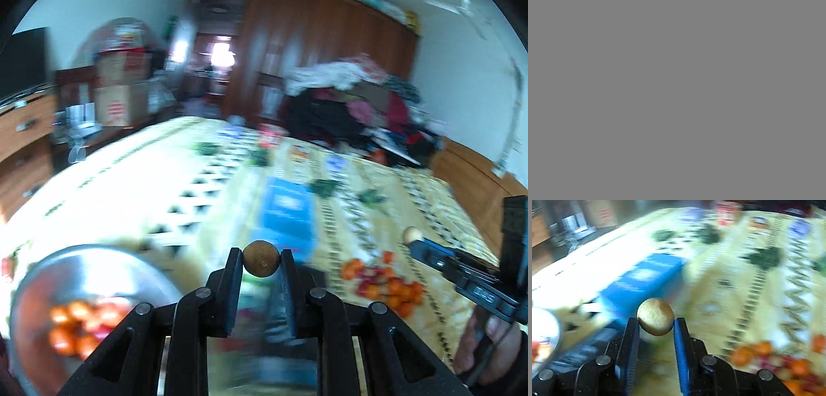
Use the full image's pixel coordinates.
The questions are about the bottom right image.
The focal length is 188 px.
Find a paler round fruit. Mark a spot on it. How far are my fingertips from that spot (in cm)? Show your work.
Where the fingertips would meet: pixel (655, 331), depth ≈ 12.9 cm
Paler round fruit: pixel (656, 320), depth ≈ 11.5 cm
Ahead = object depth - fingertip depth = 11.5 - 12.9 = -1.4 cm
Right of the fingertips ≈ 0.1 cm
Down from the fingertips ≈ -1.1 cm
Total distance = √(ahead² + right² + down²) = √((-1.4)² + 0.1² + (-1.1)²) = 1.8 cm
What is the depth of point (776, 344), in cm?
30.8
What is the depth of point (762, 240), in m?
0.704
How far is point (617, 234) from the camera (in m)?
1.041
